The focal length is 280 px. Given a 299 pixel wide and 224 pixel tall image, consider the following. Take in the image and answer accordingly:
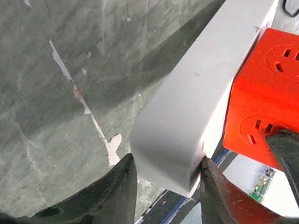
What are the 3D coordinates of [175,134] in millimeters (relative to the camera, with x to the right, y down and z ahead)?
(12, 10, 122)

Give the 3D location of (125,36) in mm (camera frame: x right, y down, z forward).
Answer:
(-13, -41, 157)

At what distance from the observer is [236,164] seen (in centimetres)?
46.7

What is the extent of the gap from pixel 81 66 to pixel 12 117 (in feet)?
0.131

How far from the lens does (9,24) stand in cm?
11.4

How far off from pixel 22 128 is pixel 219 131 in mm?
99

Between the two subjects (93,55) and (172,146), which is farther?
(93,55)

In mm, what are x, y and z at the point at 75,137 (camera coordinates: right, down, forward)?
(-42, 15, 168)

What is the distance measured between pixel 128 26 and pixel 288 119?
9.7 centimetres

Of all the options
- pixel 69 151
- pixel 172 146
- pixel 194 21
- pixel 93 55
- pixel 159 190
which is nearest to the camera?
pixel 172 146

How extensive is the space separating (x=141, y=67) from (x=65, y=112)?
0.179 feet

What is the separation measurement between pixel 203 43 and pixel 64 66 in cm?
7.6

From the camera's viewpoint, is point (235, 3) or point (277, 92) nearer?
point (277, 92)

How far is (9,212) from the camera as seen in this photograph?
0.159 meters

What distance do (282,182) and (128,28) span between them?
2.630 feet

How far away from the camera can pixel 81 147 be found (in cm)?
17.5

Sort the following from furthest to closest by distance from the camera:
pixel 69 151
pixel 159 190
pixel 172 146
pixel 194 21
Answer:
1. pixel 159 190
2. pixel 194 21
3. pixel 69 151
4. pixel 172 146

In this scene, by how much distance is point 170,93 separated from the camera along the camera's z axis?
0.137m

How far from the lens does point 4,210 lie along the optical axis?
0.156 meters

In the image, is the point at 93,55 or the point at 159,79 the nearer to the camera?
the point at 93,55

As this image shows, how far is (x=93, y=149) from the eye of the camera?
18.5 centimetres

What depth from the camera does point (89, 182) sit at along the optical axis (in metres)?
0.199

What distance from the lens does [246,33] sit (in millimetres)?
162
